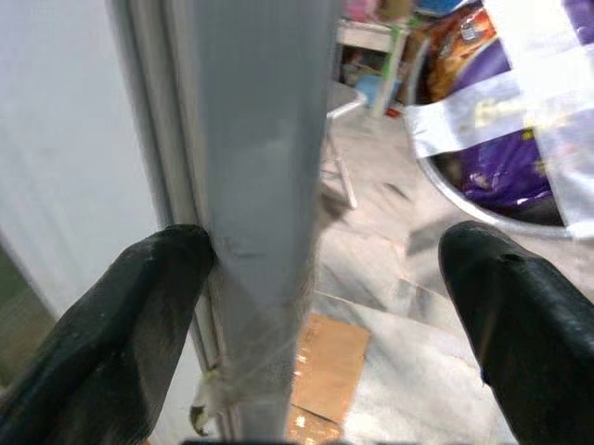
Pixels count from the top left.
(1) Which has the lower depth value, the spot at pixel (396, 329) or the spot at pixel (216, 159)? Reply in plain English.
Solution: The spot at pixel (216, 159) is closest.
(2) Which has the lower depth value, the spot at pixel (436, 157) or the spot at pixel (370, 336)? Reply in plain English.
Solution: The spot at pixel (436, 157) is closest.
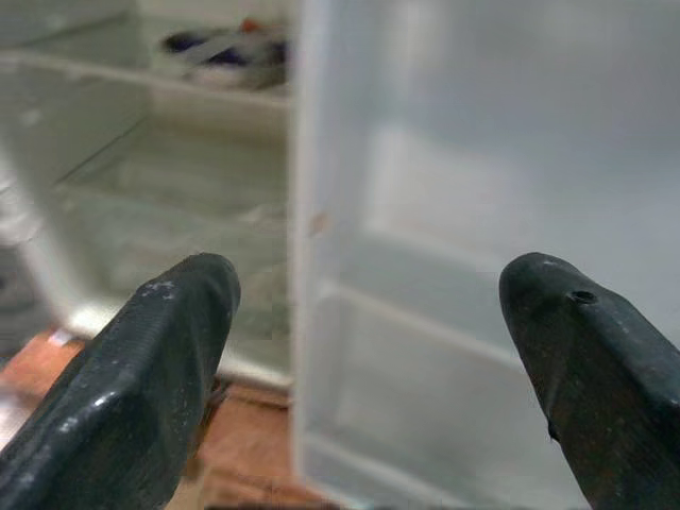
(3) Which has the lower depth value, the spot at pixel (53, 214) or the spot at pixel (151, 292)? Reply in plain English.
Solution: The spot at pixel (151, 292) is closest.
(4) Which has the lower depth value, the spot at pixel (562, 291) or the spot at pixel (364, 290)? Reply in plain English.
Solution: The spot at pixel (562, 291) is closest.
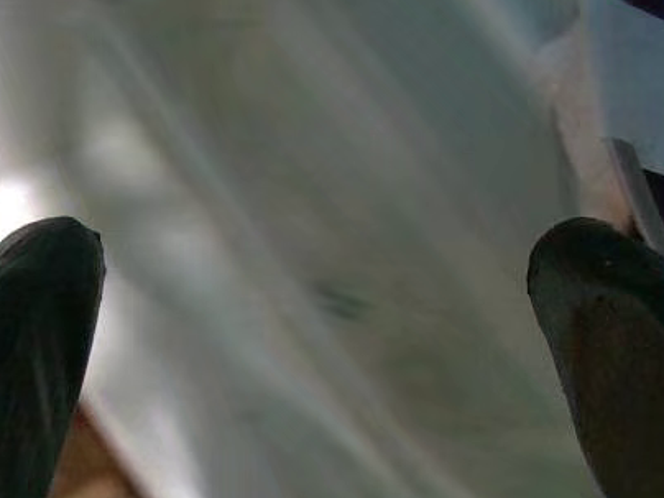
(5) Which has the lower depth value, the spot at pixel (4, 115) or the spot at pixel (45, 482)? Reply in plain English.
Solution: The spot at pixel (45, 482) is closest.
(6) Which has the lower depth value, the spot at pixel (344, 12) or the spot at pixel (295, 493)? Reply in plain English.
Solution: The spot at pixel (344, 12) is closest.
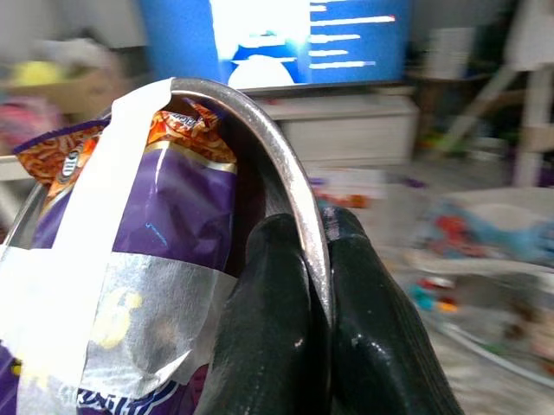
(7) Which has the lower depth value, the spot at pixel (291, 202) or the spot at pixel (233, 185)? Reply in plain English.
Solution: The spot at pixel (291, 202) is closest.
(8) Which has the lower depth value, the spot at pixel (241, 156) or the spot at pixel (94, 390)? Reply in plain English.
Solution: The spot at pixel (94, 390) is closest.
